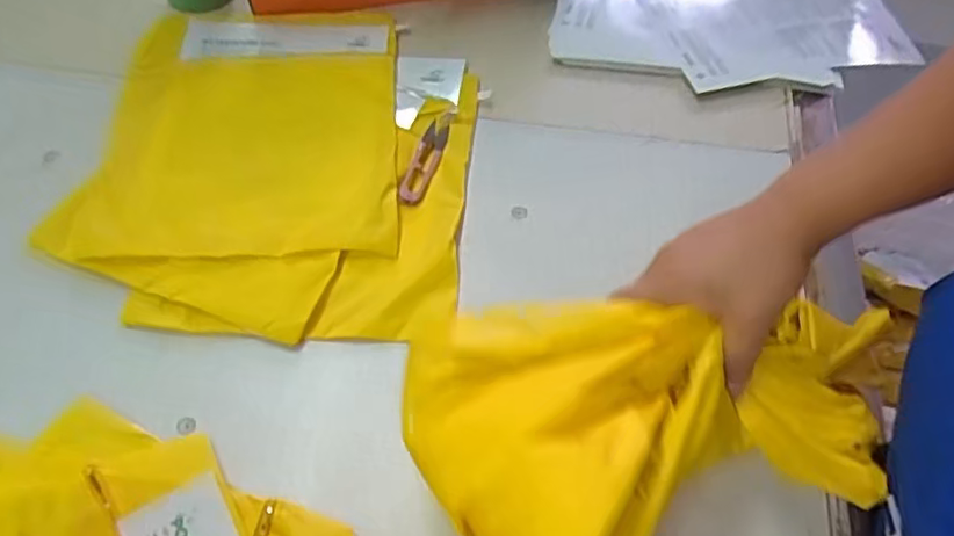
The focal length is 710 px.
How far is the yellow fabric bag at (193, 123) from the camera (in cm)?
66.3
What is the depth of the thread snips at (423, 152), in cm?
65.0
